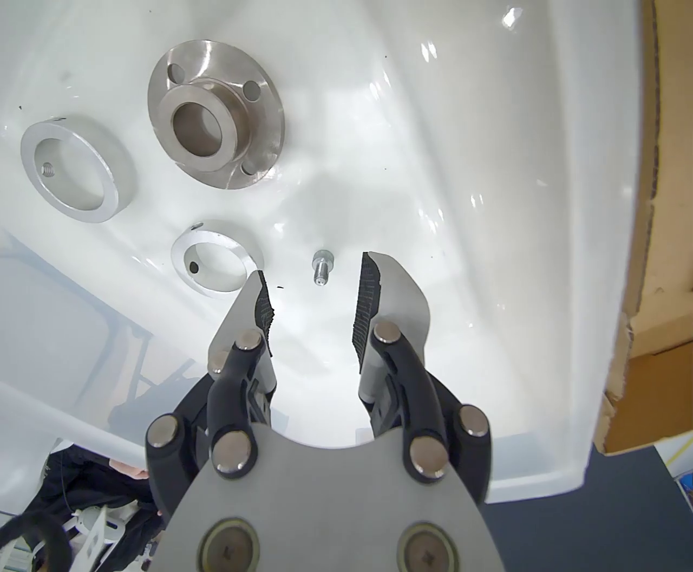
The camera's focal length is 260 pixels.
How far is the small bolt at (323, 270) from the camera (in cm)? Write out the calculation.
Actual size ≈ 2.1 cm
Edge pixels: (323, 249), (323, 285)
Size in pixels = 285 − 249 = 36 px
Depth = focal length × actual size / size in pixels = 260 × 2.1 / 36 = 15.2 cm
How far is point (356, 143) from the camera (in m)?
0.115
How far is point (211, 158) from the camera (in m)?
0.100
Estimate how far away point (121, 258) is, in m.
0.168
